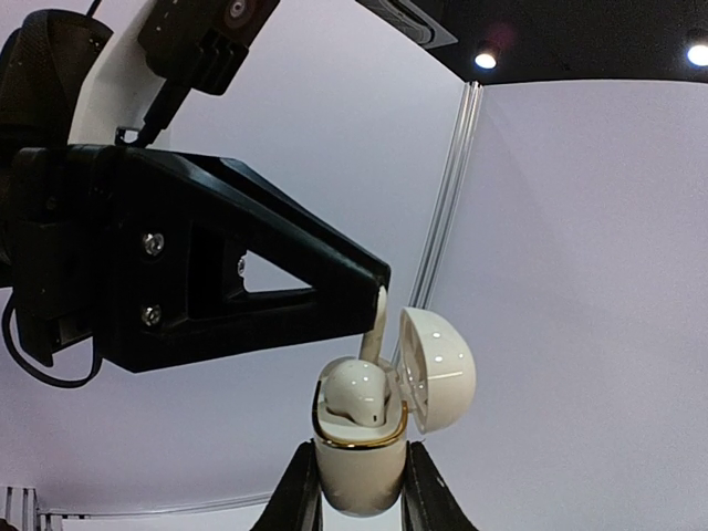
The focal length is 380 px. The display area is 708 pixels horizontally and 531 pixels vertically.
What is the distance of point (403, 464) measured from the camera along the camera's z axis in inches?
3.10

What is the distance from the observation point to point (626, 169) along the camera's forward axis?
513 mm

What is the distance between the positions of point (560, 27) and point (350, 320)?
294.1 cm

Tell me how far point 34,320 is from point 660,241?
0.690 metres

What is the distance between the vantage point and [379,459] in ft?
0.240

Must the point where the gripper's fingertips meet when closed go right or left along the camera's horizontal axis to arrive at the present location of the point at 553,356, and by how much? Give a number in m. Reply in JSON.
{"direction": "right", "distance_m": 0.340}

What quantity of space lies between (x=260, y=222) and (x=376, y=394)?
0.049m

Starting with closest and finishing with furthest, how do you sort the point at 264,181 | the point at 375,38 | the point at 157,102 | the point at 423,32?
1. the point at 157,102
2. the point at 264,181
3. the point at 375,38
4. the point at 423,32

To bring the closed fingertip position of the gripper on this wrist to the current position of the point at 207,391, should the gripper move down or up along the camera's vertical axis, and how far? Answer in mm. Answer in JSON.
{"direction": "down", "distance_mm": 153}

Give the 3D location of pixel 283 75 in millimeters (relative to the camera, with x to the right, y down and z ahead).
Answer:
(-110, -287, 520)

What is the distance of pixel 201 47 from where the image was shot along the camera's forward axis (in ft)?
0.319

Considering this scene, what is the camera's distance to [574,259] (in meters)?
0.576

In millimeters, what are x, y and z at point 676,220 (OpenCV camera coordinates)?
(503, -69, 441)

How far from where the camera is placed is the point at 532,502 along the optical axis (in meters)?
0.536

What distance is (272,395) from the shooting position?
0.642 meters

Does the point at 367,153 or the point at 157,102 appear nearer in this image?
the point at 157,102

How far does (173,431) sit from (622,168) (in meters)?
0.874

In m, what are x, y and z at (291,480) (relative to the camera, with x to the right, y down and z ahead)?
(-0.014, 0.047, 0.072)

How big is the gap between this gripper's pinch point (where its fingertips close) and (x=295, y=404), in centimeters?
63.3

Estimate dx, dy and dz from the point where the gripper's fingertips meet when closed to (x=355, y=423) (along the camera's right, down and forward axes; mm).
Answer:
(-1, -18, -16)

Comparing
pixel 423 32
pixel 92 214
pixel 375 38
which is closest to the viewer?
pixel 92 214

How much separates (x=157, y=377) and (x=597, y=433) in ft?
2.307

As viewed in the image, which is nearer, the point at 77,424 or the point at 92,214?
the point at 92,214

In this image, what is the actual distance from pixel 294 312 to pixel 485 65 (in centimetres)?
286.1

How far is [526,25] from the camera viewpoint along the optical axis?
2166mm

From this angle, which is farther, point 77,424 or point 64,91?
point 77,424

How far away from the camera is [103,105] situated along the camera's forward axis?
0.099 metres
